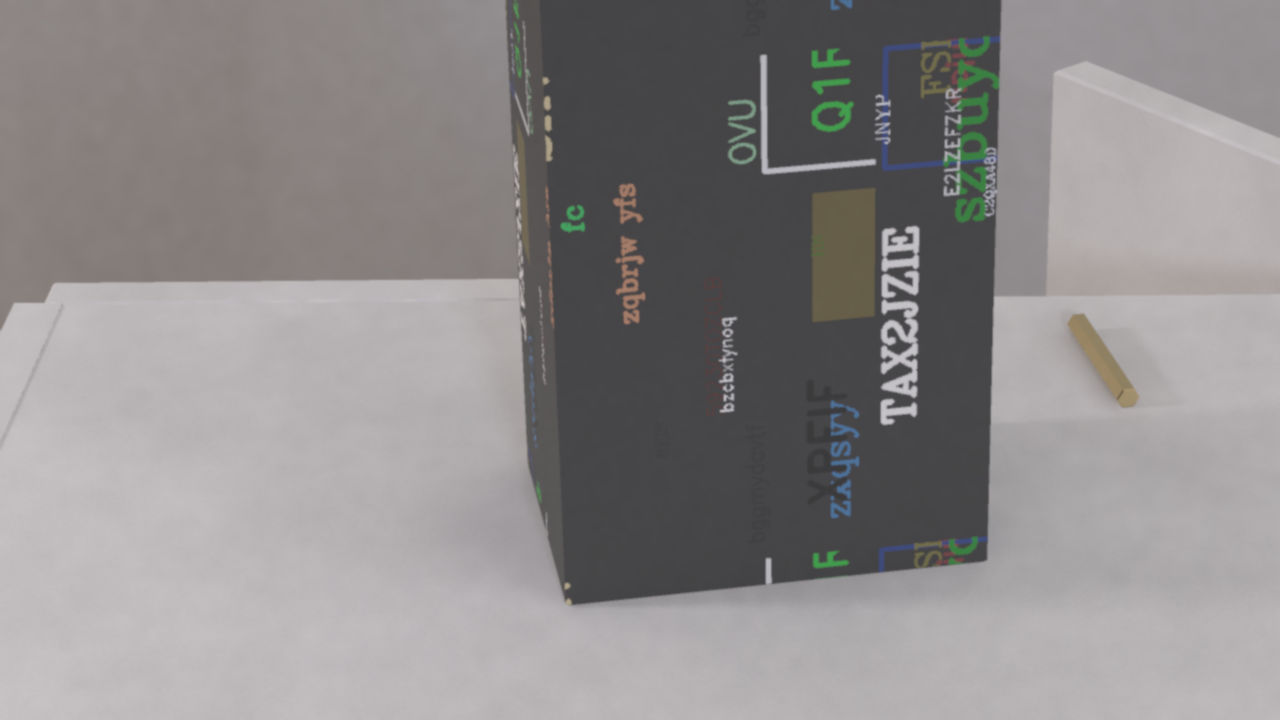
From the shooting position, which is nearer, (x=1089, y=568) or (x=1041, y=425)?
(x=1089, y=568)

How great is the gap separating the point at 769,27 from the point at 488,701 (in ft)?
0.512

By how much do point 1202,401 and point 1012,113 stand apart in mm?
2697

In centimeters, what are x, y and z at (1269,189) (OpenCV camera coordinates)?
(18.5, -5.0, 94.6)

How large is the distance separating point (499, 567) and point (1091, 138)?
0.334 meters

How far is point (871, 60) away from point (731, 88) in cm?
3.0

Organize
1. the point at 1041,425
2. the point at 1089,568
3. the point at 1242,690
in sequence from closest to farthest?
the point at 1242,690 → the point at 1089,568 → the point at 1041,425

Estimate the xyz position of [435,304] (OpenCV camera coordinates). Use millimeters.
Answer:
(-55, -15, 869)

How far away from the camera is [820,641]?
0.710 meters

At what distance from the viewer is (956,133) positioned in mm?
689

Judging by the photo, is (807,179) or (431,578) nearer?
(807,179)

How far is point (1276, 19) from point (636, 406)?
2.749 metres

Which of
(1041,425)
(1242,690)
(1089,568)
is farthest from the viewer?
(1041,425)

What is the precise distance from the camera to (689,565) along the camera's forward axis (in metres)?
0.726

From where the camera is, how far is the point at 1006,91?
3468mm

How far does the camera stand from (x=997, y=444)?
2.591 feet

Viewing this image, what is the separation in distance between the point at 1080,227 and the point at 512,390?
10.50 inches

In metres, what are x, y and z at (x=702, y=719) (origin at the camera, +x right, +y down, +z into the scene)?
(0.013, 0.076, 0.684)

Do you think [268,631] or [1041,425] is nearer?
[268,631]

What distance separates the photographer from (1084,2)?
339.8 cm

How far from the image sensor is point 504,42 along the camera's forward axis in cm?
360.9

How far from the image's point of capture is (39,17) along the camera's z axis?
376.3cm

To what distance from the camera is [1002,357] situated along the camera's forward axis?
2.729ft
